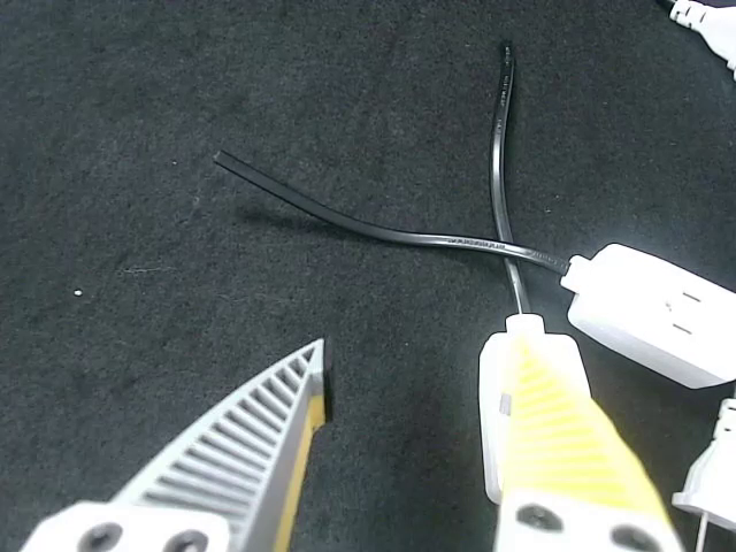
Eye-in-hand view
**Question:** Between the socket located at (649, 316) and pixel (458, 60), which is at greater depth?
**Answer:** pixel (458, 60)

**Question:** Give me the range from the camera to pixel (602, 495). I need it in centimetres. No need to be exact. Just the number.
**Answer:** 8

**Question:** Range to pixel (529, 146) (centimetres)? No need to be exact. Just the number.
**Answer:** 21

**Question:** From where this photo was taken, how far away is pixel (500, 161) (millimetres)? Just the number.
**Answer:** 201

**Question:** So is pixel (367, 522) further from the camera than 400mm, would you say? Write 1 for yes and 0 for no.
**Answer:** 0

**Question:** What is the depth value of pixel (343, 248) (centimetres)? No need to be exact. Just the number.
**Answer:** 19

